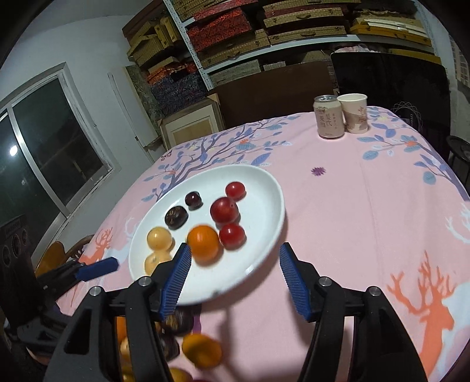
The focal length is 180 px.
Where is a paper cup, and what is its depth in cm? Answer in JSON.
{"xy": [353, 104], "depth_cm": 28.1}
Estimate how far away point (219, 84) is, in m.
1.189
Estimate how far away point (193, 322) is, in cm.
16.8
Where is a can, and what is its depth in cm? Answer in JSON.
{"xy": [327, 106], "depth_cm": 30.4}
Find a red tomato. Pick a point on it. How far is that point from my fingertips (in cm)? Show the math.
Where the fingertips would meet: at (238, 250), depth ≈ 12.9 cm
Red tomato: at (232, 235), depth ≈ 21.4 cm
Forward = object depth - fingertip depth = 21.4 - 12.9 = 8.5 cm
Right of the fingertips ≈ -0.6 cm
Down from the fingertips ≈ 0.5 cm
Total distance = √(forward² + right² + down²) = √(8.5² + (-0.6)² + 0.5²) = 8.5 cm
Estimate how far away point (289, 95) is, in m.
1.041
